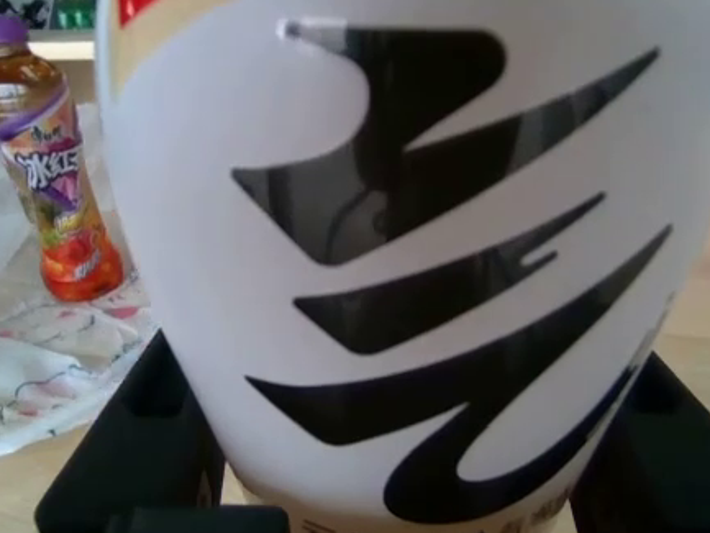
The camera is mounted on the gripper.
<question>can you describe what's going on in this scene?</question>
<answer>a large white container with bold black lettering fills most of the view, with black gripper parts on either side of it. behind it on the left, a bottle of reddish-amber drink stands near some crumpled white material on a light surface.</answer>
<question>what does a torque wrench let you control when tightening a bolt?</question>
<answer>it lets you control how much turning force you put on the bolt.</answer>
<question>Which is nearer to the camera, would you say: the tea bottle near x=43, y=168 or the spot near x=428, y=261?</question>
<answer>The spot near x=428, y=261.</answer>
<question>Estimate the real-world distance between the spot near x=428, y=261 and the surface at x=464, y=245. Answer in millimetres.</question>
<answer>4 millimetres.</answer>
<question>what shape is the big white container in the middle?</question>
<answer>round and tapered, like a cup</answer>
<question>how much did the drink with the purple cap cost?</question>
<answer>i can't tell the price of that drink from the photo.</answer>
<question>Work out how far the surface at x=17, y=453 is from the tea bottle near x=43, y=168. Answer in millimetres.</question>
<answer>205 millimetres.</answer>
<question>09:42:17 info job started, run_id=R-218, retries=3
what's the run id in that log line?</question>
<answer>the run id is R-218.</answer>
